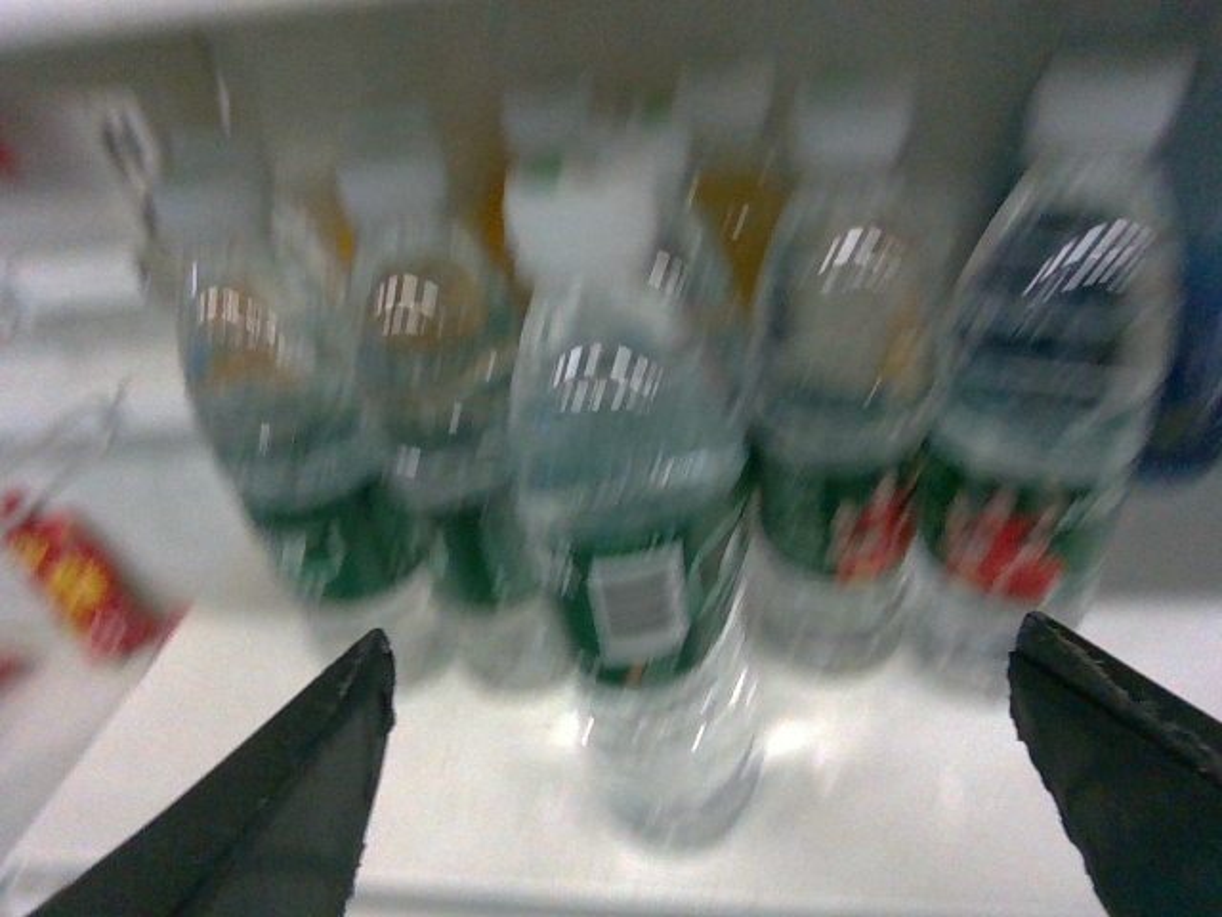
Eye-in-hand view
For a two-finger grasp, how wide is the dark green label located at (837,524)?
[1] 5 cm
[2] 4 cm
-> 1
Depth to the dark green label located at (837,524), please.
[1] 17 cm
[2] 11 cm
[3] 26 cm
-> 3
